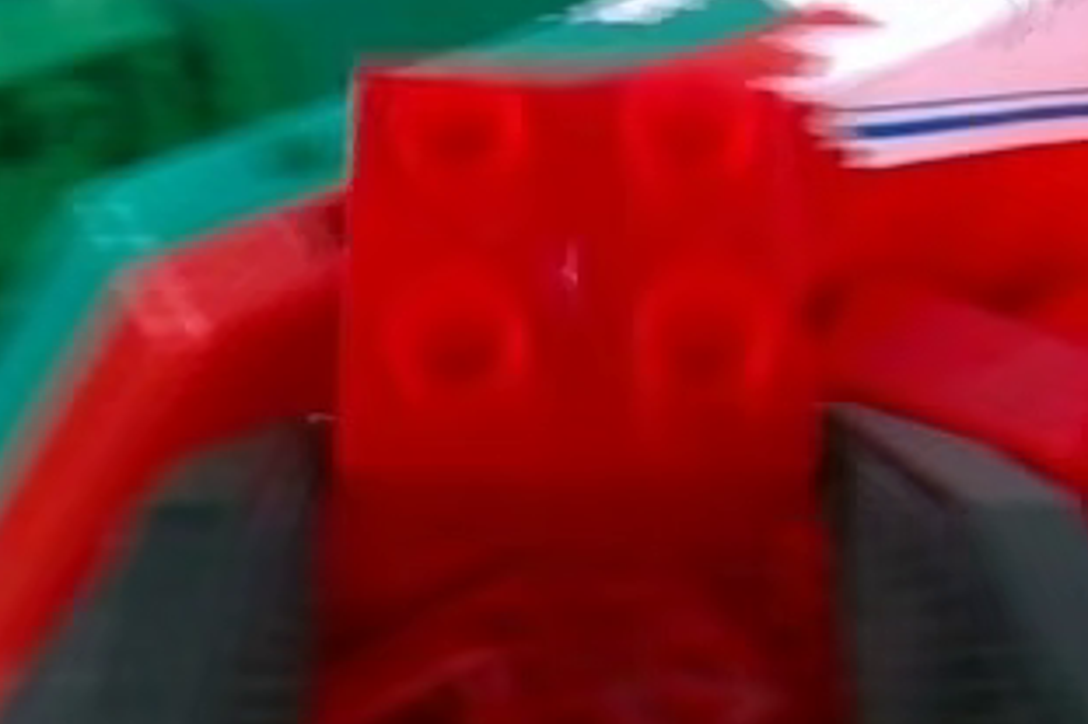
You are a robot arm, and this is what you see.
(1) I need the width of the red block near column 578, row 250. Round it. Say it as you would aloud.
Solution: Three centimetres.
